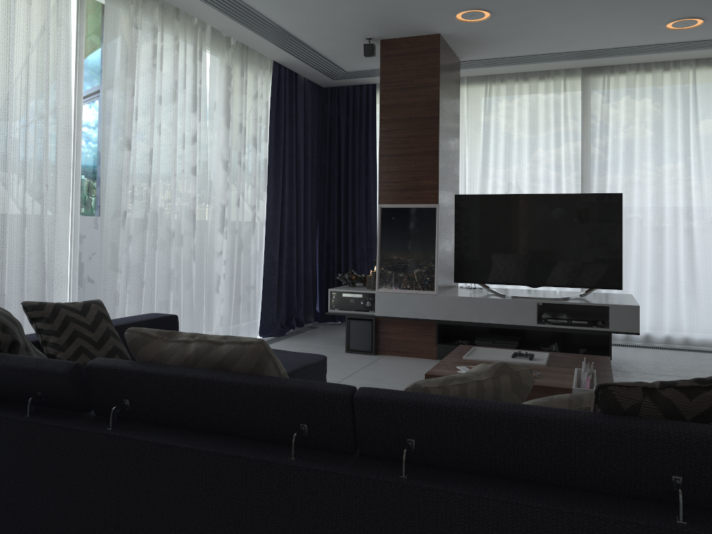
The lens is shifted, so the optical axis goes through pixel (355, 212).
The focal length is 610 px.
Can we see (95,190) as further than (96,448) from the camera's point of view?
Yes

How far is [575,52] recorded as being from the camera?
527 centimetres

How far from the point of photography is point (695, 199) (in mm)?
5486

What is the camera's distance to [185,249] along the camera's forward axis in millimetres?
4557

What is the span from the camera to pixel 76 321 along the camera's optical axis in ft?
8.84

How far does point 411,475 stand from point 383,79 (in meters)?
3.99

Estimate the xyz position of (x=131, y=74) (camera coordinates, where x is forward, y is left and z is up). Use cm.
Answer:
(393, 143, 88)

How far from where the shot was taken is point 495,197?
4783 mm

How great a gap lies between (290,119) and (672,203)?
3631 mm

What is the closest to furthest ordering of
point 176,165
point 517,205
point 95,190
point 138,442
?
point 138,442
point 95,190
point 176,165
point 517,205

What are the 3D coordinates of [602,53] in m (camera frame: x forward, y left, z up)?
(5.30, -2.13, 1.37)

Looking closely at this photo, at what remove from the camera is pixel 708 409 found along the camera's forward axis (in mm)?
1307

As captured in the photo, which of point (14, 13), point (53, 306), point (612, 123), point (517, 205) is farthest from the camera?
point (612, 123)

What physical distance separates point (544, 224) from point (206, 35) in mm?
2992

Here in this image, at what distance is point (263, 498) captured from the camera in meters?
1.46

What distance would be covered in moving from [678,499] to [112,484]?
4.42 ft

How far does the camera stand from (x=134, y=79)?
12.9 feet

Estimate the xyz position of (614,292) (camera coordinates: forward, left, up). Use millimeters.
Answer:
(5709, -2401, -745)

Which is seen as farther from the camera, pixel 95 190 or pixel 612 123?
pixel 612 123

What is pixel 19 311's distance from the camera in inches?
129

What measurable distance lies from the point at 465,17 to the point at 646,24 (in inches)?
53.9

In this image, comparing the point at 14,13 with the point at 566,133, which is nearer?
the point at 14,13

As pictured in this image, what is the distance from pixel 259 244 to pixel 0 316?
3.54m
